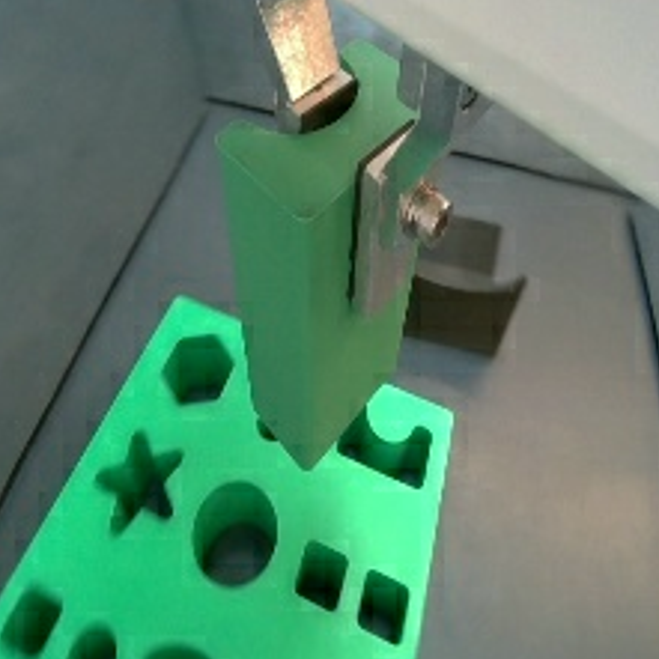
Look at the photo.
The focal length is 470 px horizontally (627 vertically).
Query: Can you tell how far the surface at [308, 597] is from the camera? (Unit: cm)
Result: 30.9
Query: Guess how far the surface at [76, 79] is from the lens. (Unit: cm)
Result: 38.8
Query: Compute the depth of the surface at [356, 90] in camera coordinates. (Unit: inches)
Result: 5.5
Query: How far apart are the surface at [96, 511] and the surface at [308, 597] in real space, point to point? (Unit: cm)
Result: 14.3
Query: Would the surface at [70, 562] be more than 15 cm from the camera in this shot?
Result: Yep.
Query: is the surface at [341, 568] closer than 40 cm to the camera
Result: Yep.
